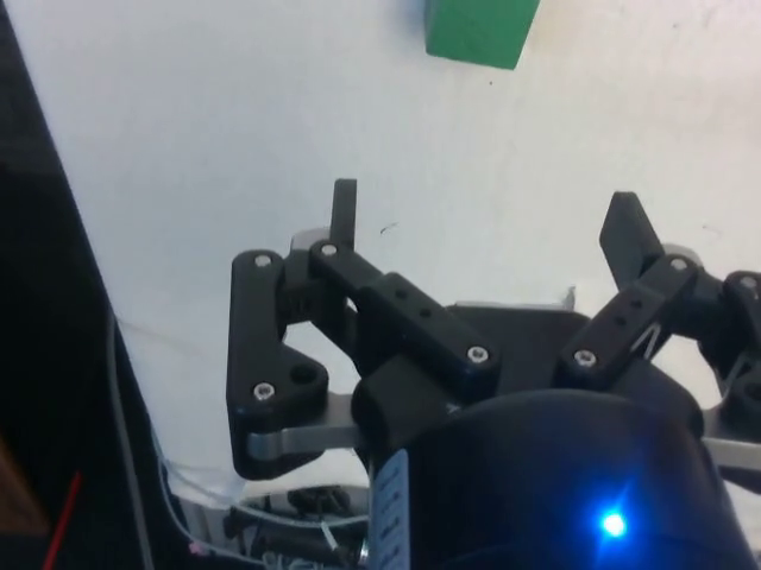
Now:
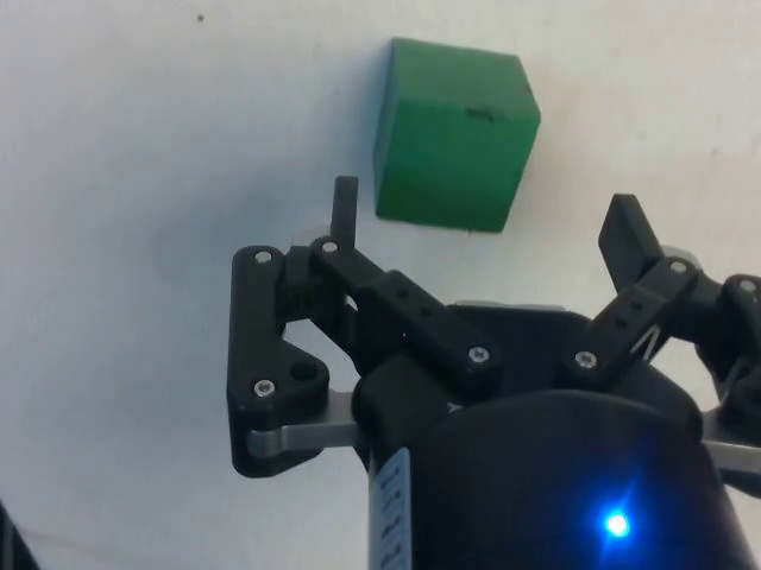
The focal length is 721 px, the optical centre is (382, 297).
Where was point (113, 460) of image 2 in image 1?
[198, 268]
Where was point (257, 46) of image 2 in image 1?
out of view
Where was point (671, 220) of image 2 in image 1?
[642, 79]
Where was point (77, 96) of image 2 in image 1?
out of view
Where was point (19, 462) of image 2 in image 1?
[124, 265]
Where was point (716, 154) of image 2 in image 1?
[677, 26]
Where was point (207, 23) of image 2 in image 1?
out of view
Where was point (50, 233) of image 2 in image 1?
[173, 66]
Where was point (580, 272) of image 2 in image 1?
[572, 121]
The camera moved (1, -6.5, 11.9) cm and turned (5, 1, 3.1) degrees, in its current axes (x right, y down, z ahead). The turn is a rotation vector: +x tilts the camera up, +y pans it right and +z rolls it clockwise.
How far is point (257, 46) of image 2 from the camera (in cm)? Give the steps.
Same point in image 1: out of view, so can't triangulate
Depth by eye ≈ 28.1 cm
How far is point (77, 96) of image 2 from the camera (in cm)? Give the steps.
Same point in image 1: out of view, so can't triangulate
Depth by eye ≈ 29.4 cm
